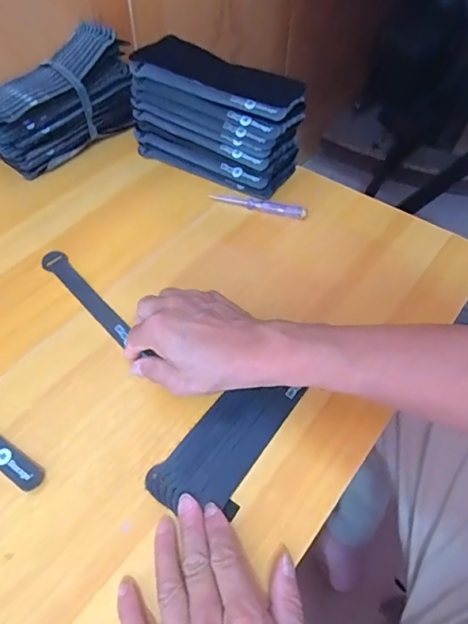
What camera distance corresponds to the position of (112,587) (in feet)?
1.08

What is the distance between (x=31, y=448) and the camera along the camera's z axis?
0.39m

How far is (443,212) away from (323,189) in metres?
0.93

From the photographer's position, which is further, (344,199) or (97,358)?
(344,199)

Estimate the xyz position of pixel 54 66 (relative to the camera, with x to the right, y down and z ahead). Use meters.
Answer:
(-0.222, -0.304, 0.582)

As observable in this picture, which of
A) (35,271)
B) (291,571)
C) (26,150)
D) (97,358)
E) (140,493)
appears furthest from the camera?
(26,150)

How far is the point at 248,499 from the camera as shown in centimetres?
37.7

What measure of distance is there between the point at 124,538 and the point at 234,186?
0.42 meters

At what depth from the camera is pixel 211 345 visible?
0.37 metres

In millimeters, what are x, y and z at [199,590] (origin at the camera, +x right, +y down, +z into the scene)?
(-23, 182, 311)

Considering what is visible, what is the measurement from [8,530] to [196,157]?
17.83 inches

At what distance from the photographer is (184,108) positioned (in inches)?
22.13

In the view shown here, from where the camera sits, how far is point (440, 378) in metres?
0.34

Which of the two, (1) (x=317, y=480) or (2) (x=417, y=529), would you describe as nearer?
(1) (x=317, y=480)

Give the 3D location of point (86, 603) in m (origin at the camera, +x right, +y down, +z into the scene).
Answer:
(-0.102, 0.201, 0.324)

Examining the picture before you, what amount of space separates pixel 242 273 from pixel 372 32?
42.44 inches

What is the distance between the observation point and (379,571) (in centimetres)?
78.1

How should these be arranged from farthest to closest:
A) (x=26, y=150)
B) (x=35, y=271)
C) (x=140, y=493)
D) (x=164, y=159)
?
(x=164, y=159)
(x=26, y=150)
(x=35, y=271)
(x=140, y=493)

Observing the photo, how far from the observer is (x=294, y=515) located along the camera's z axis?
0.37 metres

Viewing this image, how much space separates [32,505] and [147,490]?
9.0 centimetres

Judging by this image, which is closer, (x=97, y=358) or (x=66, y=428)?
(x=66, y=428)

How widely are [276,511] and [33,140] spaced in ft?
1.64

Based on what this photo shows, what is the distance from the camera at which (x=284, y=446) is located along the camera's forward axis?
39.8cm
